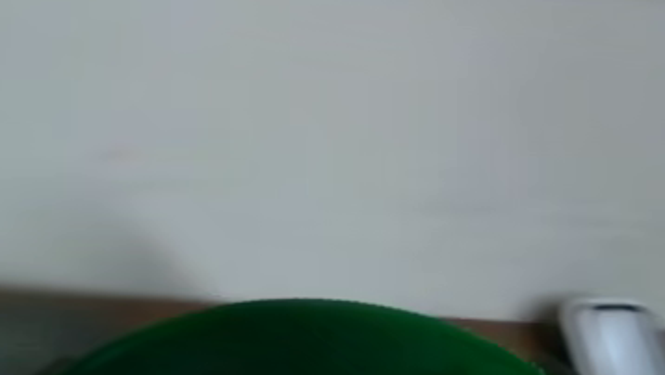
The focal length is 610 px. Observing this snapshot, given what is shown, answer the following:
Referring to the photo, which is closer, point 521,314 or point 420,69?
point 420,69

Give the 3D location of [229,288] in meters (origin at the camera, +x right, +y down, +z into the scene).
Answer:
(-0.101, 0.098, 0.582)

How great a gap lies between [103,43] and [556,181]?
0.387 meters

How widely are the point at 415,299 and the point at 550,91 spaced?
24.3 centimetres

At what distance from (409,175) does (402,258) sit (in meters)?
0.097

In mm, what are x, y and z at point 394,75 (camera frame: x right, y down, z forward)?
(46, -86, 462)

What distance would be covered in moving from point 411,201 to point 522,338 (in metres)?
0.211

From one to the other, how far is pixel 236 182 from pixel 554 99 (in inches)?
10.43

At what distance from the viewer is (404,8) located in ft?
1.422

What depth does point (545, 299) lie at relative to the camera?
624 mm

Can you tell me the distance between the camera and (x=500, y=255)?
0.582 meters

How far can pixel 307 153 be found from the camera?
0.496 meters

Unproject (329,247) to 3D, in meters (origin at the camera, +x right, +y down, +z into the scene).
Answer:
(-0.004, 0.055, 0.559)

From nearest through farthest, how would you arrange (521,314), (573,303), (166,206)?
(166,206) → (573,303) → (521,314)

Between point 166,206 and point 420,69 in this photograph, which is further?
point 166,206

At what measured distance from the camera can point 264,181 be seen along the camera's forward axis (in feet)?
1.671

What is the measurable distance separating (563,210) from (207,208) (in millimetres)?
318

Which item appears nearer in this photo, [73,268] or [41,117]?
[41,117]

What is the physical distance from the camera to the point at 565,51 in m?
0.462

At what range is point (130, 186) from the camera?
50.1 centimetres

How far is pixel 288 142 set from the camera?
0.489 metres

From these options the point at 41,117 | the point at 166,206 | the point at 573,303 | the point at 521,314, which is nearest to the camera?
the point at 41,117

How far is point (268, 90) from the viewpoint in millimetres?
460
